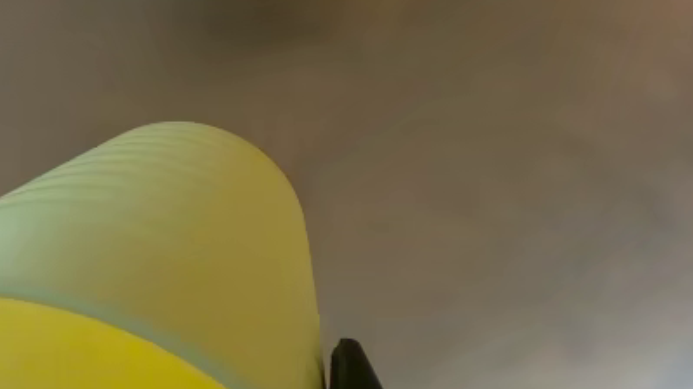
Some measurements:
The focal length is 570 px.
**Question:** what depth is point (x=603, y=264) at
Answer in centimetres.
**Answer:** 27.8 centimetres

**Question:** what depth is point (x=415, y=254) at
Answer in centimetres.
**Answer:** 29.8 centimetres

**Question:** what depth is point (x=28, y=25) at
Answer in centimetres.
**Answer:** 35.4 centimetres

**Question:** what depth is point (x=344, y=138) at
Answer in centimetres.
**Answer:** 30.6 centimetres

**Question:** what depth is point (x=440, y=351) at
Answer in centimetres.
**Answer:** 29.5 centimetres

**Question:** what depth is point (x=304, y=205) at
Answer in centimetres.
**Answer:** 31.2 centimetres

